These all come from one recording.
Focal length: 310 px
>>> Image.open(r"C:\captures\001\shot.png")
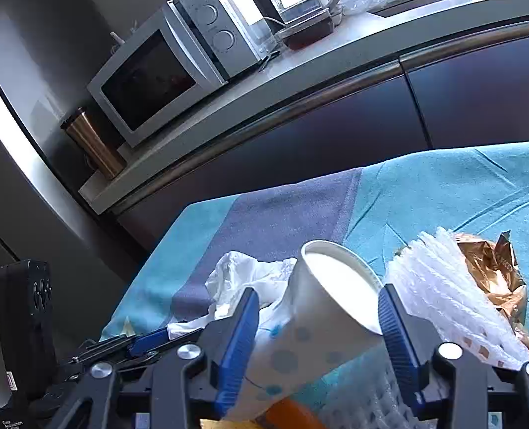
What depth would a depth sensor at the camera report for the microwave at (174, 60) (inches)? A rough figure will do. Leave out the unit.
24
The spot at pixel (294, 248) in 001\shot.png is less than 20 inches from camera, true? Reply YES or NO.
YES
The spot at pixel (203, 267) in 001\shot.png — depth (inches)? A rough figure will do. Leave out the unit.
12
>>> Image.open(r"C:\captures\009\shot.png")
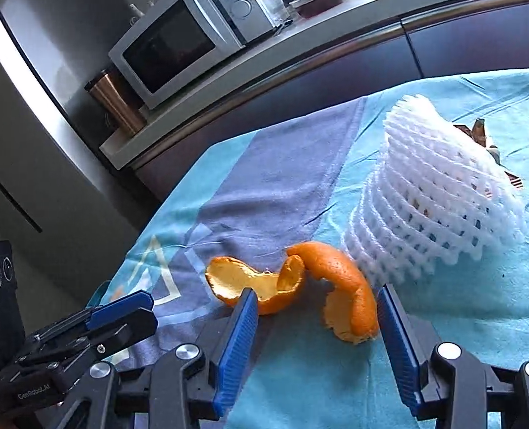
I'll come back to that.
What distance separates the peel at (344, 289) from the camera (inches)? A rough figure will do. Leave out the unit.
5
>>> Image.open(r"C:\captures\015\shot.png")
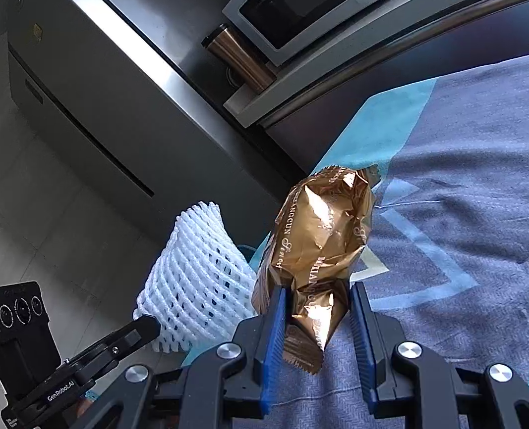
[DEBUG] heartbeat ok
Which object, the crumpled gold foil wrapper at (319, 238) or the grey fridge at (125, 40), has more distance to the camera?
grey fridge
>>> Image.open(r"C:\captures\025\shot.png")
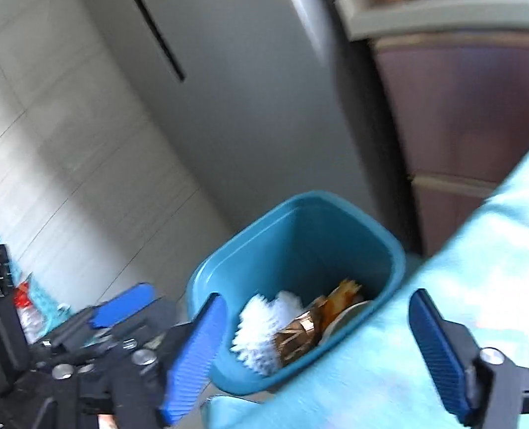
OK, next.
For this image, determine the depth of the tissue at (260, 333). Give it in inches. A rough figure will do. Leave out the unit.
12
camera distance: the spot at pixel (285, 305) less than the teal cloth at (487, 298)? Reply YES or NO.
NO
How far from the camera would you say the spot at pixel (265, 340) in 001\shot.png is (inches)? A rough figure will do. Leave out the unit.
4
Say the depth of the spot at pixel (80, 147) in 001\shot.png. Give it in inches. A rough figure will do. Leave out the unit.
26
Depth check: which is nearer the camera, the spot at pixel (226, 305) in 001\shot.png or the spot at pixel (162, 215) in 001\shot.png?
spot at pixel (226, 305) in 001\shot.png
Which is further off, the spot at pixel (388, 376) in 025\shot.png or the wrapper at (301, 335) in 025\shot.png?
wrapper at (301, 335) in 025\shot.png
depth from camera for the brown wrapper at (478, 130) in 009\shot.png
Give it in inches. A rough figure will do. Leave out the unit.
7
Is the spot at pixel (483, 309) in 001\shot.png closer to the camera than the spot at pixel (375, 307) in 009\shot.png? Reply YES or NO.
YES
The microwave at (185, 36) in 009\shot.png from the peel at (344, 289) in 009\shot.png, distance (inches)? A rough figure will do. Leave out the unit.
30
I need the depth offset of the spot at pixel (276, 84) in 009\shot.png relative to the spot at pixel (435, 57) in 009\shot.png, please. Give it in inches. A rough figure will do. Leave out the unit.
5
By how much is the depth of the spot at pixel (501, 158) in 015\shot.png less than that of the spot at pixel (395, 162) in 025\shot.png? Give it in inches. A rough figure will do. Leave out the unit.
19
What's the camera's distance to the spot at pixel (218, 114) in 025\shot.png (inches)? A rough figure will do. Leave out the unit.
33
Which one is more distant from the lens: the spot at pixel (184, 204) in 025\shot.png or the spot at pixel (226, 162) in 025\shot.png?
spot at pixel (184, 204) in 025\shot.png
